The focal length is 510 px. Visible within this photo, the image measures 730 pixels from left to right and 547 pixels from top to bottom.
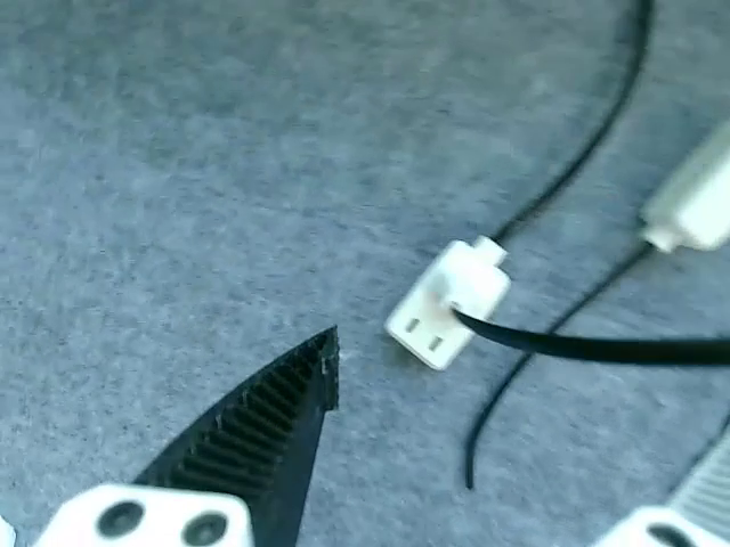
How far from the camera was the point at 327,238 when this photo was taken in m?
0.238

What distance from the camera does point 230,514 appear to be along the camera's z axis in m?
0.073

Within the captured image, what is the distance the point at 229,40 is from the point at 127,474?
0.719 ft

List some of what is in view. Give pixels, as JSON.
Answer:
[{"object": "black cord", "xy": [525, 340]}]

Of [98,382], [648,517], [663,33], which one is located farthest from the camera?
[98,382]

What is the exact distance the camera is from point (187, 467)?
8.6cm

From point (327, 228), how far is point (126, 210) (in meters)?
0.104

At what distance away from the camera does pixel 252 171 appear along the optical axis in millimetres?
244

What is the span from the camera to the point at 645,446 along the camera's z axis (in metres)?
0.214

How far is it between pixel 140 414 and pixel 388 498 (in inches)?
5.07

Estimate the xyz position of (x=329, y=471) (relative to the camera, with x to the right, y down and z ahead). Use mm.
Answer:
(-17, 92, 240)

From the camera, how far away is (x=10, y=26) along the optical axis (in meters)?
0.267

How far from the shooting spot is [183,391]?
254 millimetres

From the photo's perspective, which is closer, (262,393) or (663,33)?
(262,393)

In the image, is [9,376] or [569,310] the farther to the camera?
[9,376]

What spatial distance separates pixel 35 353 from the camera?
0.881ft

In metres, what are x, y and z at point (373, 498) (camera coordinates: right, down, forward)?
(0.004, 0.103, 0.237)

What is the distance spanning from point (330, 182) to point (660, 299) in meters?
0.149
